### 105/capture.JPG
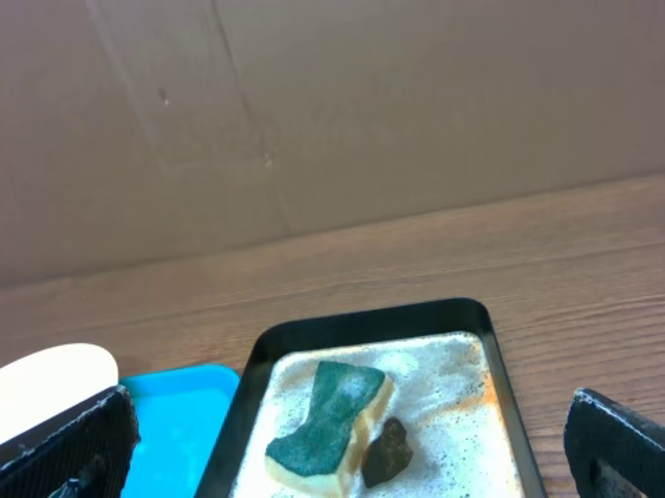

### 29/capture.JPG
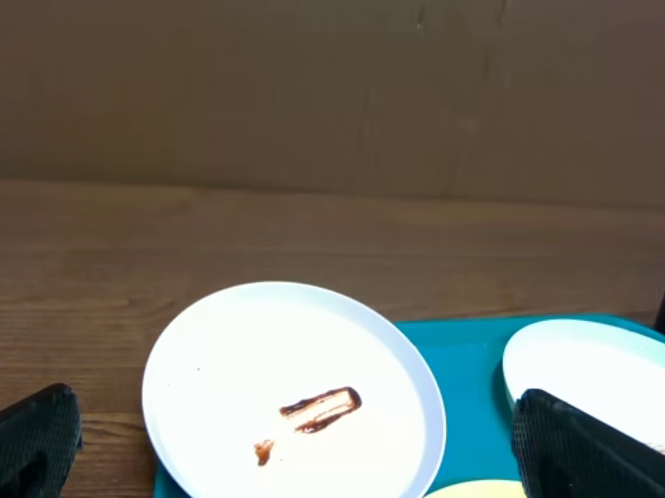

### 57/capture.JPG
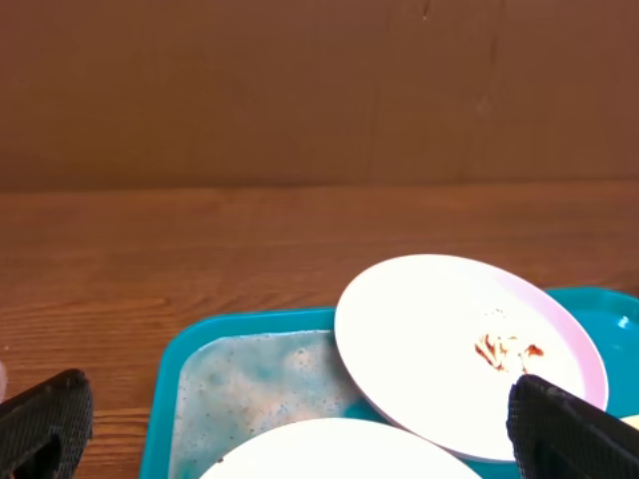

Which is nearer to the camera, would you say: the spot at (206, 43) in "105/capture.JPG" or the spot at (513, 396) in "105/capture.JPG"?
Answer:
the spot at (513, 396) in "105/capture.JPG"
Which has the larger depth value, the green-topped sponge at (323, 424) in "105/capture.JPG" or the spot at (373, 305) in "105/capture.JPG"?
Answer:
the spot at (373, 305) in "105/capture.JPG"
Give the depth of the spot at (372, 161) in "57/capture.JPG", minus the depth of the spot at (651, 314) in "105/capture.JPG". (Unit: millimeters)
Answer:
283 millimetres
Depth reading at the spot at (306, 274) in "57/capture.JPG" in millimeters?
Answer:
approximately 433 millimetres
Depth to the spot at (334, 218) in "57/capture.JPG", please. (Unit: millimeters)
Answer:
approximately 543 millimetres
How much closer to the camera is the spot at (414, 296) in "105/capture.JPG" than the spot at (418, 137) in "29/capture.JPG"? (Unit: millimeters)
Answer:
161 millimetres
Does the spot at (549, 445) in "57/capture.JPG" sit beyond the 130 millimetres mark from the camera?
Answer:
no
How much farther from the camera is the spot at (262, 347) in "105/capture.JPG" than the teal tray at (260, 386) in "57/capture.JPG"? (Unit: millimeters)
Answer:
71 millimetres
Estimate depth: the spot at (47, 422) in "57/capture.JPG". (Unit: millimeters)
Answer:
approximately 77 millimetres
